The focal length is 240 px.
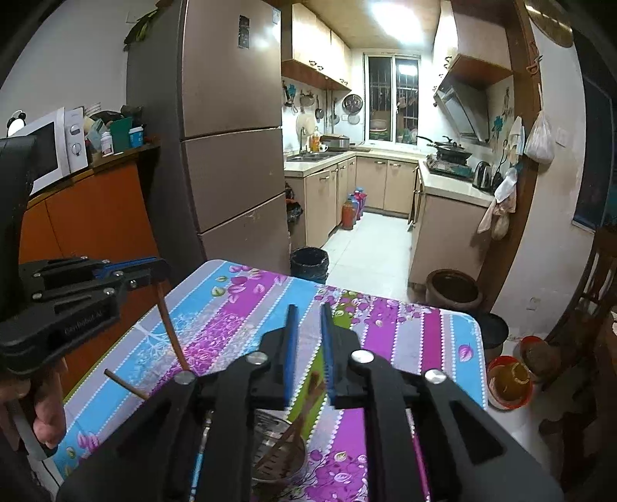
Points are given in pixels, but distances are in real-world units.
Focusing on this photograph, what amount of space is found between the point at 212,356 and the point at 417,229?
1.539 m

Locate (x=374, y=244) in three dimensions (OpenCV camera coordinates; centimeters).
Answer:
(64.0, -11.1, 228.1)

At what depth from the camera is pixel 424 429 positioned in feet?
0.170

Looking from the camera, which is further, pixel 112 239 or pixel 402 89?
pixel 402 89

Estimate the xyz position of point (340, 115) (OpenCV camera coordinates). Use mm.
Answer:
(421, -1910, 2809)

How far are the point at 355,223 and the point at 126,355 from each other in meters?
2.581

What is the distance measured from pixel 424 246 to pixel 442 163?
2.435 feet

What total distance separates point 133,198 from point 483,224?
5.554 feet

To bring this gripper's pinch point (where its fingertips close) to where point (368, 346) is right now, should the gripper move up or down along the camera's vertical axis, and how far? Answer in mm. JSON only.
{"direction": "down", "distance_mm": 136}

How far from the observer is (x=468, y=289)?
1.242m

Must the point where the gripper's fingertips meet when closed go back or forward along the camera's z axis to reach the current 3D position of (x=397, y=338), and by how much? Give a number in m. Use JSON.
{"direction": "forward", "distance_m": 0.298}

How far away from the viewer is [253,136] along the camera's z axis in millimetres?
879

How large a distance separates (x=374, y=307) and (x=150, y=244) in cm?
88.8

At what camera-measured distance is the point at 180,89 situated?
20.93 inches

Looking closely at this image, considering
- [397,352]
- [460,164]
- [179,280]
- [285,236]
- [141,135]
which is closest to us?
[397,352]

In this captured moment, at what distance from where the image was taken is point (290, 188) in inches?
63.84

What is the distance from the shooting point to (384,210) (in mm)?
2876

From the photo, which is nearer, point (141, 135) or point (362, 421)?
point (362, 421)

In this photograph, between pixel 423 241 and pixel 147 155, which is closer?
pixel 147 155

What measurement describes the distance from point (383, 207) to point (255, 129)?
2.299 metres

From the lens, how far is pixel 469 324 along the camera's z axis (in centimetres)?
43.2

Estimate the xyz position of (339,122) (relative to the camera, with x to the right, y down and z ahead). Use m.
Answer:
(0.412, -1.814, 2.871)

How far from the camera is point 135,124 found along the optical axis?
609 millimetres

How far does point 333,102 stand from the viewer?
8.963 ft

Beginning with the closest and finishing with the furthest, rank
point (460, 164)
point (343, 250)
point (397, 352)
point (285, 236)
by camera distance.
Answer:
point (397, 352)
point (285, 236)
point (460, 164)
point (343, 250)

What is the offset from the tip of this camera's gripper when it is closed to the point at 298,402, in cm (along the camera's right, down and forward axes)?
(-1.9, 19.6, 19.5)

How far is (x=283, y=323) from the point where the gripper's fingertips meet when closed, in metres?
0.366
